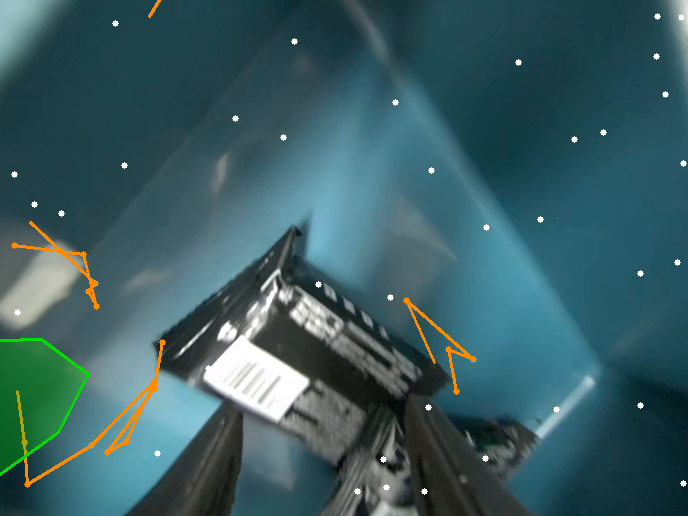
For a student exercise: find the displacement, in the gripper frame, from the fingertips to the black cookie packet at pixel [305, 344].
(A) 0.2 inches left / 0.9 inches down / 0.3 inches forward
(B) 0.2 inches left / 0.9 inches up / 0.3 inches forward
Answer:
B
